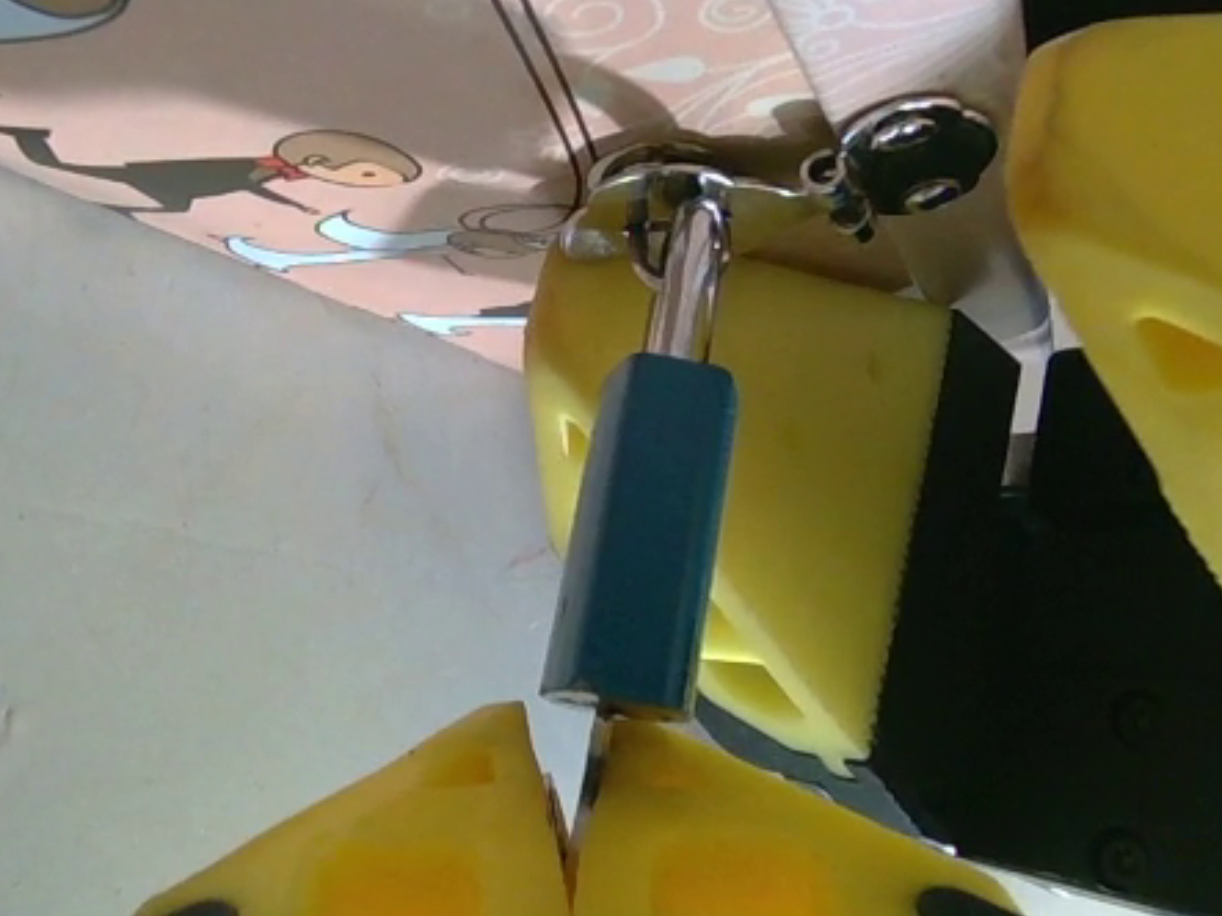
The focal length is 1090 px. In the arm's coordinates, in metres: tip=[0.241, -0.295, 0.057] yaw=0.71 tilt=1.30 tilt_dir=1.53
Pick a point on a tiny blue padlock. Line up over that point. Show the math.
Tiny blue padlock: at (641, 525)
Spot straight below the gripper: (576, 777)
Gap right in the picture ≈ -0.013 m (as if seen from straight overhead; perspective puts the point's pixel right of the landing spot)
Gap up in the picture ≈ 0.019 m
Picture right, in the arm's axes = (cos(yaw), sin(yaw)) = (cos(0.71), sin(0.71)) = (0.758, 0.652)
Picture up, in the arm's axes = (-sin(yaw), cos(yaw)) = (-0.652, 0.758)
Move = gap right × picture right + gap up × picture up = -0.013 × (0.758, 0.652) + 0.019 × (-0.652, 0.758) = (-0.022, 0.006) m
Goal = tip + move = (0.241, -0.295) + (-0.022, 0.006) = (0.219, -0.289) m
Length of the move = √((-0.022)² + 0.006²) = 0.023 m
Lined up before moving (within 0.02 m)? 0.023 ≥ 0.02, so no
